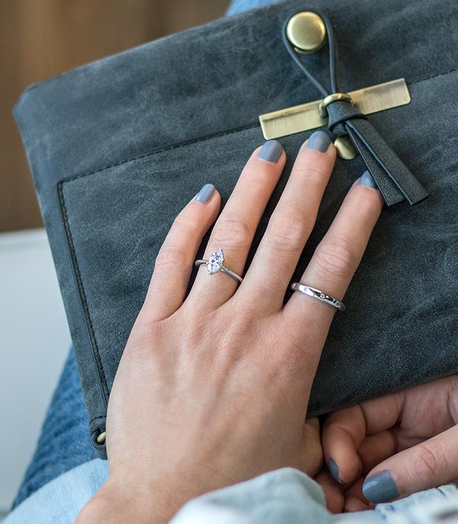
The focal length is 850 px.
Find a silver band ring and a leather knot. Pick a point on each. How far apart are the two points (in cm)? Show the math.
Silver band ring: at (317, 295), depth ≈ 31.4 cm
Leather knot: at (360, 130), depth ≈ 33.4 cm
Gap in the image plane ≈ 6.6 cm
Depth gap = 33.4 − 31.4 = 2.0 cm
Total distance = √(gap in the image plane² + depth gap²) = √(6.6² + 2.0²) = 6.9 cm
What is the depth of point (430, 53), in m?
0.349
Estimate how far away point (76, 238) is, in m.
0.349
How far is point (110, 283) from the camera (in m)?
0.339
